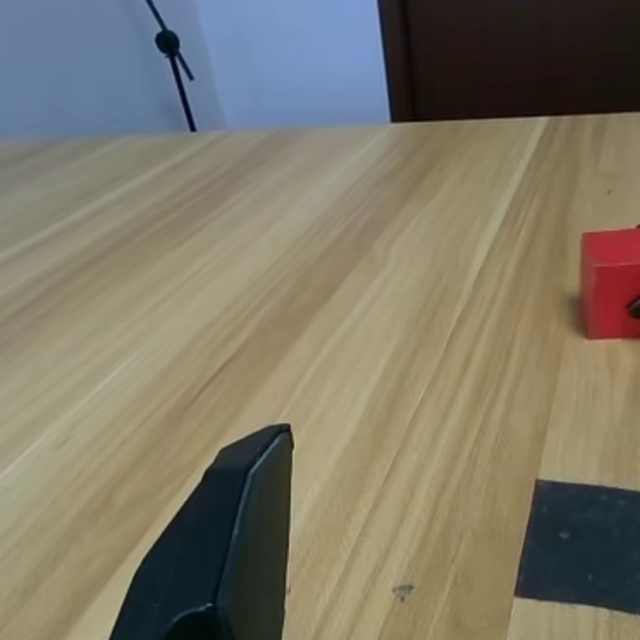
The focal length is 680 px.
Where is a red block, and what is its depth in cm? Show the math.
Pixel: (625, 286)
Opposite edges: (629, 229), (629, 338)
Apparent size = 338 − 229 = 109 px
Real size ≈ 5.3 cm
Distance = focal length × real size ÷ apparent size = 680 × 5.3 ÷ 109 = 33.1 cm
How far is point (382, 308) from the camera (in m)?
0.38
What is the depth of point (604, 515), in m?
0.24
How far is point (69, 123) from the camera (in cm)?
136.4
